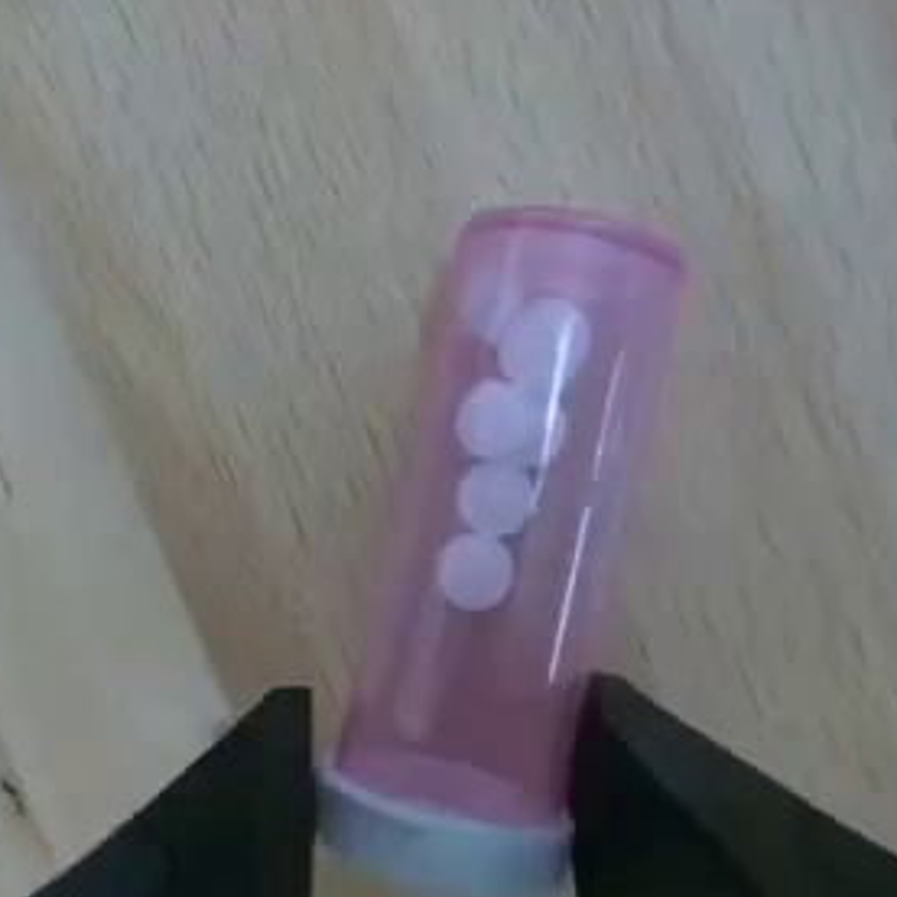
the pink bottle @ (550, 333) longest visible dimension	6.5 cm
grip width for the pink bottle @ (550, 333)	2.1 cm
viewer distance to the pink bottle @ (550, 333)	9.9 cm
